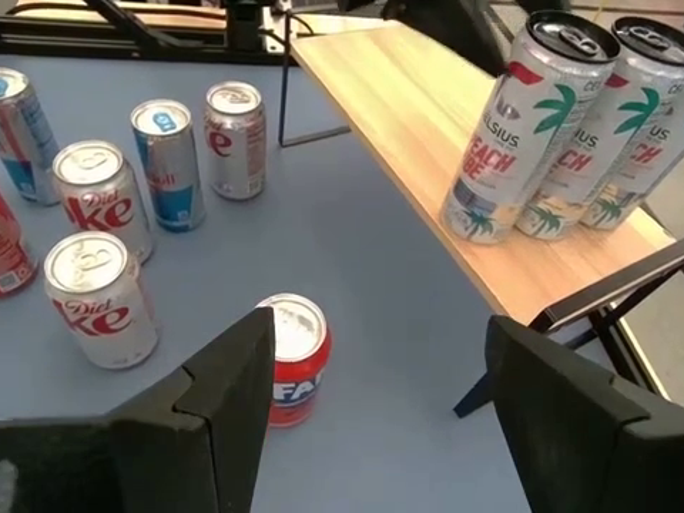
Need depth of the spot at 140,317 from the camera.
Options: 800 millimeters | 371 millimeters
371 millimeters
Estimate the distance from the camera to the spot at 401,205.
Options: 347 millimeters | 594 millimeters | 1016 millimeters
594 millimeters
Is the spot at 469,42 farther from the camera than the spot at 394,158, or is it the other way around?
Options: the spot at 394,158 | the spot at 469,42
the spot at 394,158
I'd like to know how much farther the spot at 331,167 is than the spot at 536,476 from where the camera is.
Options: 539 millimeters | 384 millimeters | 274 millimeters
539 millimeters
